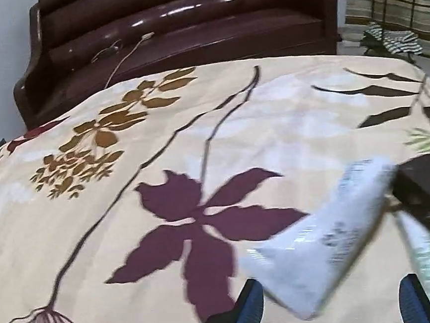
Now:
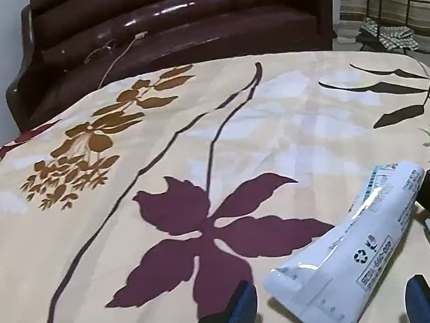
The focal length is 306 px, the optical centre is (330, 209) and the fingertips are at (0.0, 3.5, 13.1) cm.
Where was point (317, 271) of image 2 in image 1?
[291, 253]
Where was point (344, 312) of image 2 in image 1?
[313, 290]
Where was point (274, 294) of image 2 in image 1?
[252, 274]
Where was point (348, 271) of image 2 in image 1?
[319, 253]
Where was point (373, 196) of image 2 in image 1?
[346, 188]
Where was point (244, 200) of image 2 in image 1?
[233, 191]
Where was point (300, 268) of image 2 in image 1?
[276, 250]
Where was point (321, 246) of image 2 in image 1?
[297, 231]
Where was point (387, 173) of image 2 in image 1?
[361, 168]
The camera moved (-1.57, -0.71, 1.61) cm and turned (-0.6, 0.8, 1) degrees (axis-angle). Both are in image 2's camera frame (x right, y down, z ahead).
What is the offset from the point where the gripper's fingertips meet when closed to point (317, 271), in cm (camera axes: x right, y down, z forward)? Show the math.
Match in image 1: (291, 253)
Lens distortion: small
Without the rotation = (291, 253) rotated by (0.6, -0.8, -1) degrees = (287, 251)
Shift in x = 287 − 317 = -30 px
Pixels from centre = 287 − 330 = -43 px
Depth = (focal length × move right − pixels from centre × move ahead) / shift = (306 × (-1.57) − (-43) × 1.61) / (-30) = (-480.42 − (-69.23)) / (-30) = -411.19 / (-30) = 13.7 cm
Right of the camera = (x − centre x) × depth / focal length = (317 − 330) × 13.7 / 306 = -0.6 cm
Down from the camera = (y − centre y) × depth / focal length = (271 − 209) × 13.7 / 306 = 2.8 cm
From the fingertips = (right, down, depth) − fingertips = (-0.6, 2.8, 13.7) − (0.0, 3.5, 13.1) = (-0.6, -0.7, 0.6) cm
Between the fingers? maybe
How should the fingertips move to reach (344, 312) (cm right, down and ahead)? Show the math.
Match in image 1: (313, 290)
Lens distortion: small
Without the rotation = (313, 290) rotated by (0.6, -0.8, -1) degrees = (310, 287)
Shift in x = 310 − 344 = -34 px
Pixels from centre = 310 − 330 = -20 px
Depth = (focal length × move right − pixels from centre × move ahead) / shift = (306 × (-1.57) − (-20) × 1.61) / (-34) = (-480.42 − (-32.2)) / (-34) = -448.22 / (-34) = 13.2 cm
Right of the camera ≈ 0.6 cm
Down from the camera ≈ 4.6 cm
From the fingertips = (right, down, depth) − fingertips = (0.6, 4.6, 13.2) − (0.0, 3.5, 13.1) = (0.6, 1.1, 0.1) cm
Between the fingers? maybe
